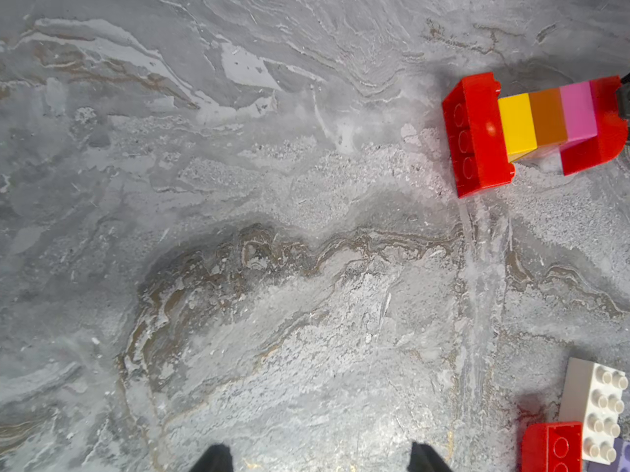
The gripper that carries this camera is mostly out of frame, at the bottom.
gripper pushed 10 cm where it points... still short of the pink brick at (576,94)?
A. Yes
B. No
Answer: A.
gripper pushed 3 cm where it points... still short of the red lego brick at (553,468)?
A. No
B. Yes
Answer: B.
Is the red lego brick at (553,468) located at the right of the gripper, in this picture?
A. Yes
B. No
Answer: A.
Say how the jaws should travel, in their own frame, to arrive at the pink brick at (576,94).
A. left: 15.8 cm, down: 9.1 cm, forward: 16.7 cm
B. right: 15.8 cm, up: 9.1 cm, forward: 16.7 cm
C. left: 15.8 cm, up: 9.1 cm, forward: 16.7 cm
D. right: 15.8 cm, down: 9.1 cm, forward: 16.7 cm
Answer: B.
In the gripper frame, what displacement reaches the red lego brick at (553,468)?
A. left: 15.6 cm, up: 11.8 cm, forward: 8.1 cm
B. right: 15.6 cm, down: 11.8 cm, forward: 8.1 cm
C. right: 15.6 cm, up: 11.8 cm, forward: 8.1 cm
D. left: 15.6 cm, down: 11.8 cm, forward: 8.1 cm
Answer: B.
